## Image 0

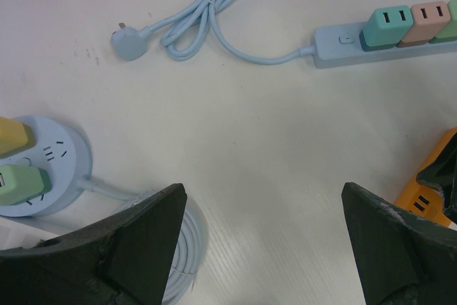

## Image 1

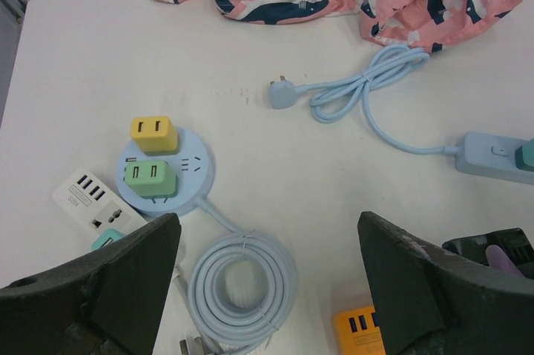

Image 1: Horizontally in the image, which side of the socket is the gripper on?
right
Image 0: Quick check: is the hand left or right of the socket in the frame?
left
